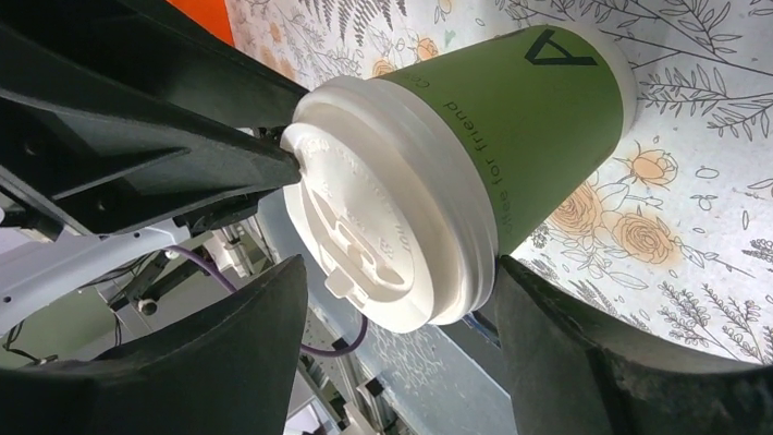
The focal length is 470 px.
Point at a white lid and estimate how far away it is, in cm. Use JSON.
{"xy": [385, 203], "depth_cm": 12.6}
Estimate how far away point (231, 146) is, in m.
0.147
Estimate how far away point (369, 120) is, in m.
0.126
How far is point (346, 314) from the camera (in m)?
0.767
